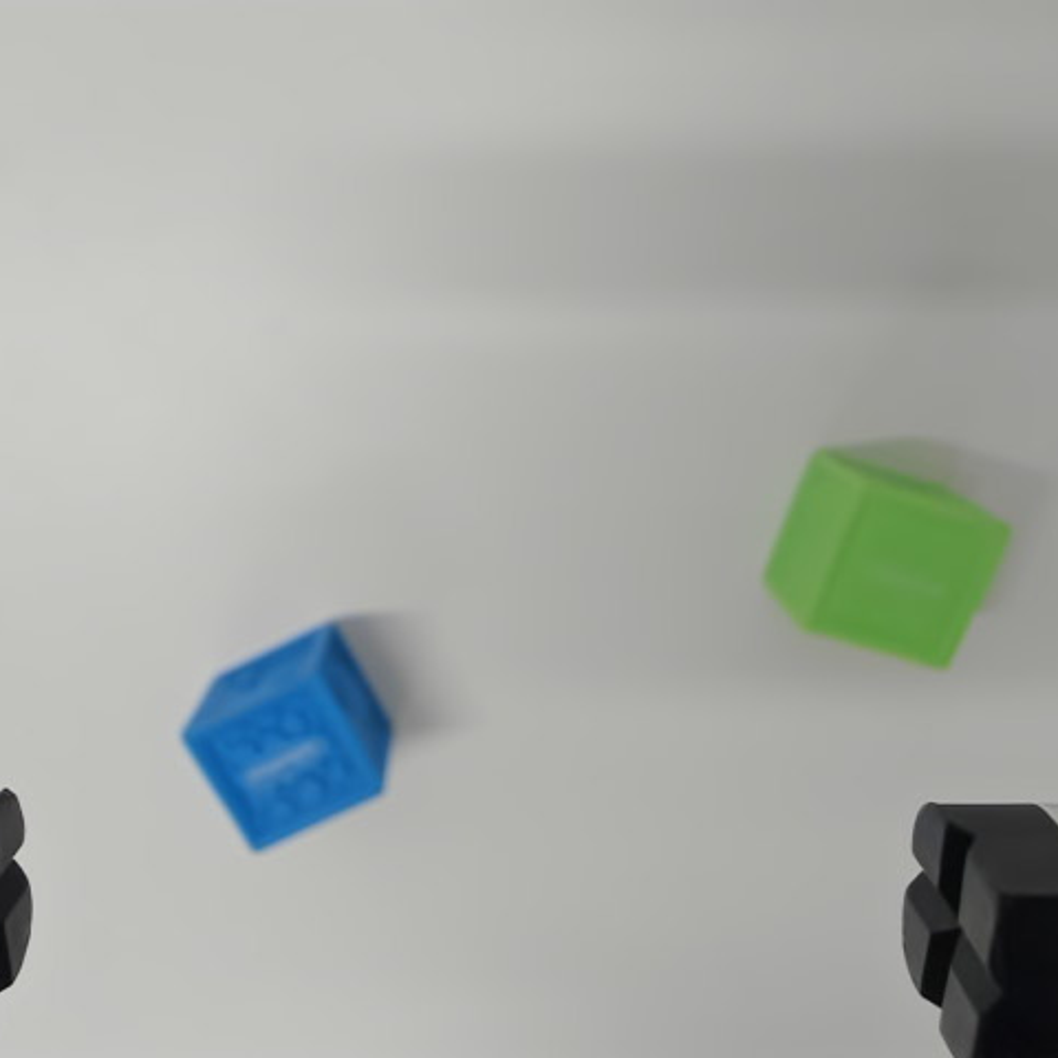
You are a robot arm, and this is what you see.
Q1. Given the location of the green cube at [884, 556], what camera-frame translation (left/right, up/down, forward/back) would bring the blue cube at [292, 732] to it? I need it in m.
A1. right: 0.202 metres, up: 0.062 metres, back: 0.018 metres

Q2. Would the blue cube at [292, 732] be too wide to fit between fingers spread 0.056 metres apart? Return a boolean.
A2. true

